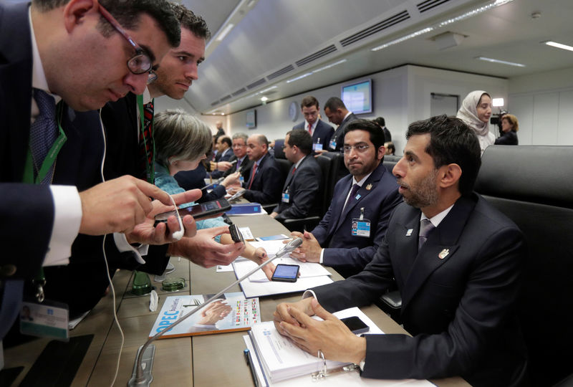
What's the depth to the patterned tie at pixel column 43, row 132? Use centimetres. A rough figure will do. 67
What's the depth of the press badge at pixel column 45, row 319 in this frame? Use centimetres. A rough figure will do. 67
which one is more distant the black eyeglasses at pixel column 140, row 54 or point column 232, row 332 point column 232, row 332
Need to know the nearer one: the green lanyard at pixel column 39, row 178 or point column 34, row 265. point column 34, row 265
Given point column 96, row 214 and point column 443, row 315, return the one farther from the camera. point column 443, row 315
